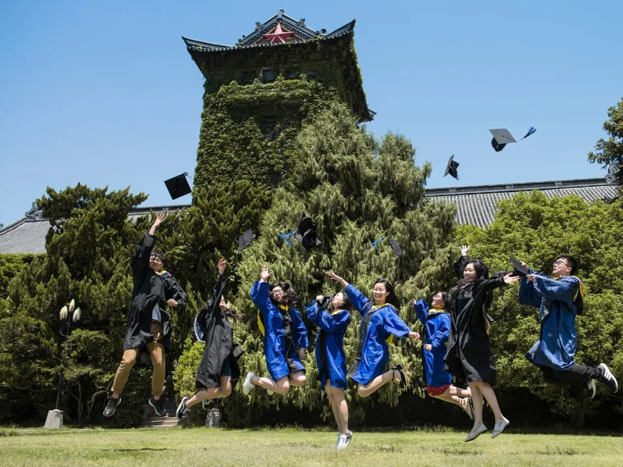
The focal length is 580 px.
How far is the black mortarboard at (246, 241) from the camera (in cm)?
840.6
